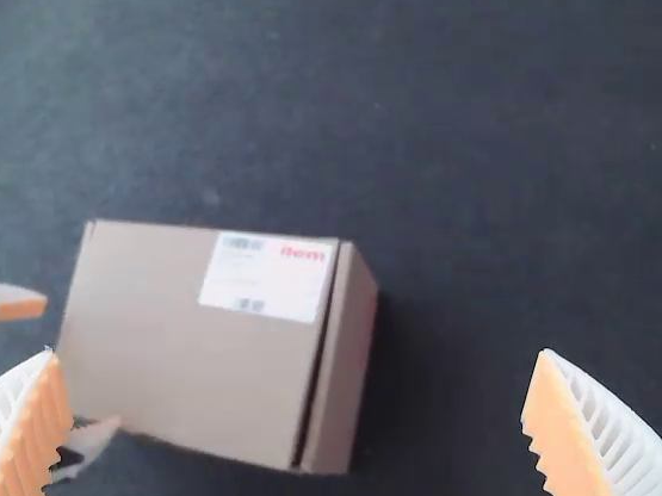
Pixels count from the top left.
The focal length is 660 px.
Q1. What's the minimum gripper opening that fits around the box, in millimeters?
A1. 125 mm

Q2. What distance separates the white label from the camera, in millimeters?
A2. 360 mm

Q3. Estimate the actual length of the box. Answer in millimeters.
A3. 195 mm

